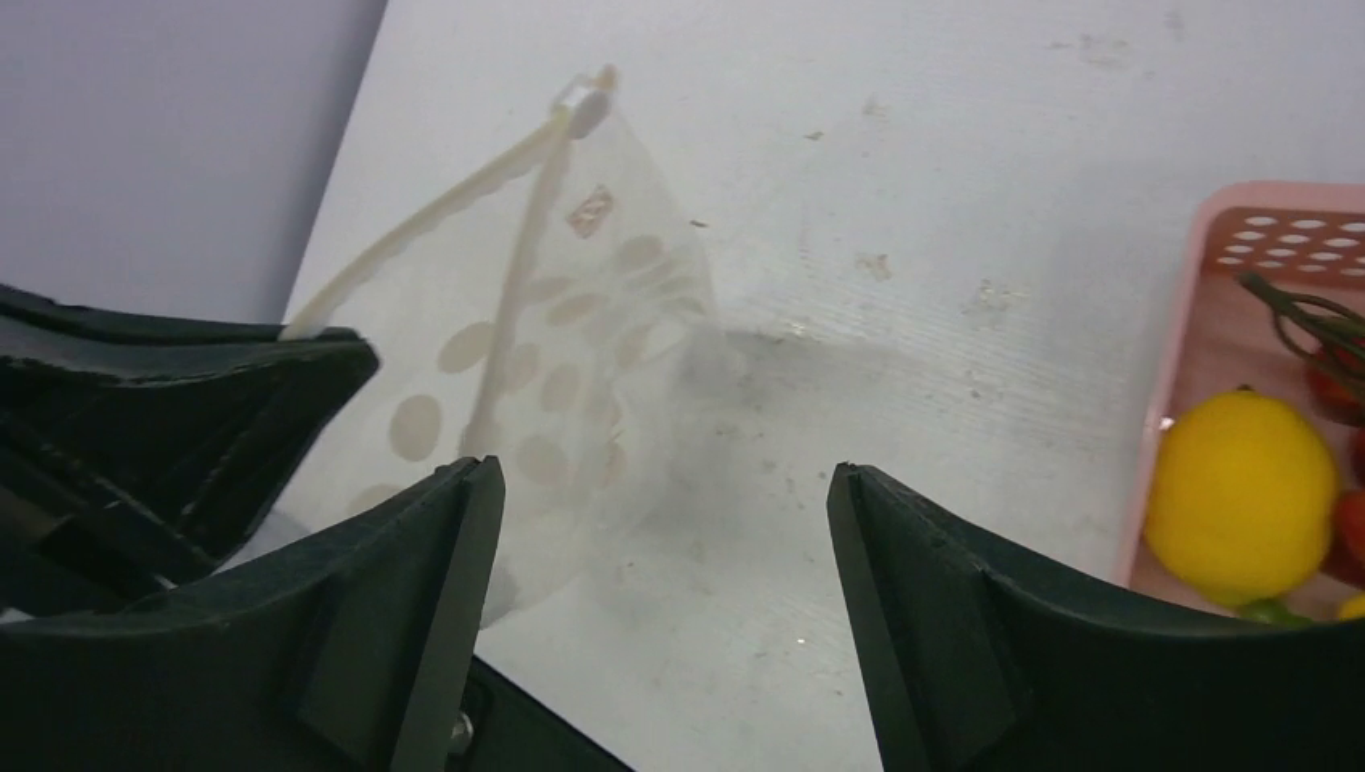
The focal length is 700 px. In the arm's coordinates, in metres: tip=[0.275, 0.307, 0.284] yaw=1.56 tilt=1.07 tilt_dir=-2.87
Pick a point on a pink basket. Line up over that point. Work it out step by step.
Pink basket: pixel (1282, 229)
Spot straight below the gripper: (895, 475)
Offset right in the picture ≈ 0.167 m
Offset up in the picture ≈ 0.099 m
Picture right, in the arm's axes = (cos(yaw), sin(yaw)) = (cos(1.56), sin(1.56)) = (0.011, 1.000)
Picture up, in the arm's axes = (-sin(yaw), cos(yaw)) = (-1.000, 0.011)
Move = offset right × picture right + offset up × picture up = 0.167 × (0.011, 1.000) + 0.099 × (-1.000, 0.011) = (-0.097, 0.168) m
New position = tip + move = (0.275, 0.307) + (-0.097, 0.168) = (0.178, 0.475) m
Distance to move = √((-0.097)² + 0.168²) = 0.194 m
Lined up before moving (within 0.02 m)? 0.194 ≥ 0.02, so no
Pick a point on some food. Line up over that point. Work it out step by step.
Food: pixel (1243, 481)
Spot straight below the gripper: (895, 475)
Offset right in the picture ≈ 0.146 m
Offset up in the picture ≈ -0.002 m
Picture right, in the arm's axes = (cos(yaw), sin(yaw)) = (cos(1.56), sin(1.56)) = (0.011, 1.000)
Picture up, in the arm's axes = (-sin(yaw), cos(yaw)) = (-1.000, 0.011)
Move = offset right × picture right + offset up × picture up = 0.146 × (0.011, 1.000) + (-0.002) × (-1.000, 0.011) = (0.004, 0.146) m
New position = tip + move = (0.275, 0.307) + (0.004, 0.146) = (0.279, 0.453) m
Distance to move = √(0.004² + 0.146²) = 0.146 m
Lined up before moving (within 0.02 m)? 0.146 ≥ 0.02, so no
